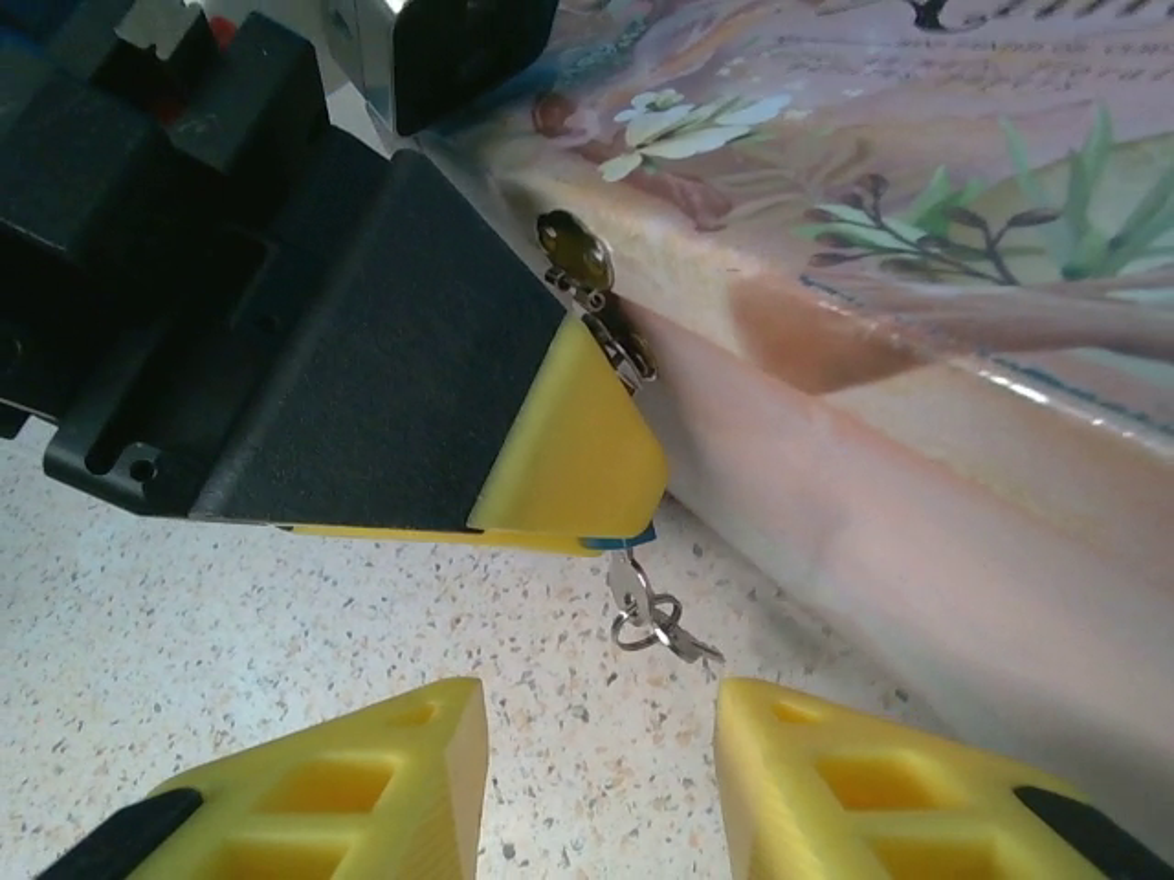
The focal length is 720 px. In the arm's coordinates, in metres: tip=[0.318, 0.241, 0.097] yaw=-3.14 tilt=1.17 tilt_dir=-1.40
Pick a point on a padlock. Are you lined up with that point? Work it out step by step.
Padlock: pixel (628, 539)
Going straight down, the gripper lands at: (749, 838)
Gap right in the image ~ -0.001 m
Gap up in the image ~ 0.037 m
Image right, in the arm's axes = (cos(yaw), sin(yaw)) = (cos(-3.14), sin(-3.14)) = (-1.000, -0.002)
Image up, in the arm's axes = (-sin(yaw), cos(yaw)) = (0.002, -1.000)
Move = gap right * image right + gap up * image up = -0.001 * (-1.000, -0.002) + 0.037 * (0.002, -1.000) = (0.001, -0.037) m
New position = tip + move = (0.318, 0.241) + (0.001, -0.037) = (0.319, 0.204) m
Length of the move = sqrt(0.001**2 + (-0.037)**2) = 0.037 m
Lined up (within 0.02 m)? 0.037 >= 0.02, so no
